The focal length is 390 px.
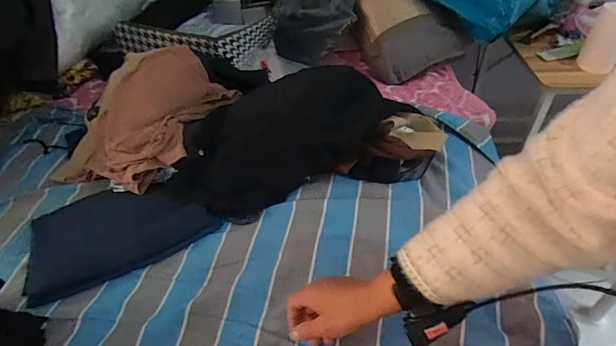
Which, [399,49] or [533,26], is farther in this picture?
[533,26]

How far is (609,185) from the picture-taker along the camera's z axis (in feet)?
0.963

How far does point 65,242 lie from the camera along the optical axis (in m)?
0.643

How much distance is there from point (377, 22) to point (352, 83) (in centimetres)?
32.9

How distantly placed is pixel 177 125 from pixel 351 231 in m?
0.360

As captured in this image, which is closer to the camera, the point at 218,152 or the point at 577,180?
the point at 577,180

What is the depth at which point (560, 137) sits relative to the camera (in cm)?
34.1

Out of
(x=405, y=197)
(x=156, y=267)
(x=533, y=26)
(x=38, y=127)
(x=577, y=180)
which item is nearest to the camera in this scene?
(x=577, y=180)

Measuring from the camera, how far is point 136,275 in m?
0.614

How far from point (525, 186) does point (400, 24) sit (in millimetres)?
672

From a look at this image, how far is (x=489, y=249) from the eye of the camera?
385mm

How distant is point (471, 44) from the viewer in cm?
91.9

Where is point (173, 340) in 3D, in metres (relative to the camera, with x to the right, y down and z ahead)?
(-0.186, 0.231, 0.539)

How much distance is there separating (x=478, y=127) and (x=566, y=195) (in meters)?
0.515

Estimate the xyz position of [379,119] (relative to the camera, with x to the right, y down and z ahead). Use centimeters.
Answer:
(11.8, -8.9, 64.7)

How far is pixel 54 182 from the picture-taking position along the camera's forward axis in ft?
2.405

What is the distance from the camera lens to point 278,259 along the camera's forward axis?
1.959 feet

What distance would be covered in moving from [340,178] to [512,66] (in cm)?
101.8

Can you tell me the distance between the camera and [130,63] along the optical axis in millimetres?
781

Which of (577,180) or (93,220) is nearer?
(577,180)

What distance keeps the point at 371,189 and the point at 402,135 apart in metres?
0.108

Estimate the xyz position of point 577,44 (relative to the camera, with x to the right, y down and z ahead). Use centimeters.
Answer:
(68.5, -32.8, 99.3)

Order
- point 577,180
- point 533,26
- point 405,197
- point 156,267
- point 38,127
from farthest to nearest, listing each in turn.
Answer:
point 533,26, point 38,127, point 405,197, point 156,267, point 577,180
